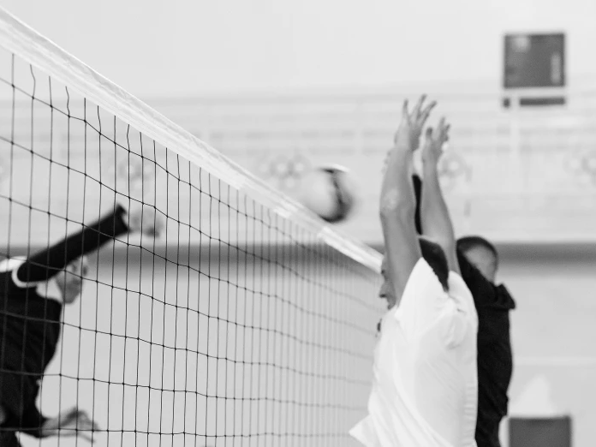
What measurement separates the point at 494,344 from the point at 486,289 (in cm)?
20

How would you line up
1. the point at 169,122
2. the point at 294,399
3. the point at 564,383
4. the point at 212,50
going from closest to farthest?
the point at 169,122
the point at 294,399
the point at 564,383
the point at 212,50

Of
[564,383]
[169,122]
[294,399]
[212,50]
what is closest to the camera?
[169,122]

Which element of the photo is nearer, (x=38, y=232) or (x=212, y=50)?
(x=38, y=232)

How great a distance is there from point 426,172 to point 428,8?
50.5 ft

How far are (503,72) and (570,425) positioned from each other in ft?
19.2

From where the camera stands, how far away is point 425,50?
2219 centimetres

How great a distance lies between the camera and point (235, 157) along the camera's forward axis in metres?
21.3

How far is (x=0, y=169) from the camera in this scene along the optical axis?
2075 centimetres

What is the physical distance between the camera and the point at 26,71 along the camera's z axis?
81.7 feet

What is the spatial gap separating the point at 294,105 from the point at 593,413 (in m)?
7.79

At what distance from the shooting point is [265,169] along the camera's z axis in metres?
19.2

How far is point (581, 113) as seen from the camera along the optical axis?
19.8 metres

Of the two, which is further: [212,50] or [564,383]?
[212,50]

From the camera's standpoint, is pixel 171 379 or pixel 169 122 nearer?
pixel 169 122

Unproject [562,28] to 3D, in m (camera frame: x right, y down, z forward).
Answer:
(2.81, -2.07, 21.44)

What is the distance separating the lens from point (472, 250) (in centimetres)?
764

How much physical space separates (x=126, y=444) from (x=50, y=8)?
1373cm

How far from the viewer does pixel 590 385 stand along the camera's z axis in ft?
54.1

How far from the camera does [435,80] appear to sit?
71.8ft

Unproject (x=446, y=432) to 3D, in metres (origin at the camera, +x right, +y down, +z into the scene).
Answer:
(0.42, 0.60, 5.73)

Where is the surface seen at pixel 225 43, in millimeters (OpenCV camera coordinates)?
(-848, -2113, 23594)

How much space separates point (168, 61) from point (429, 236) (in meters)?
17.3
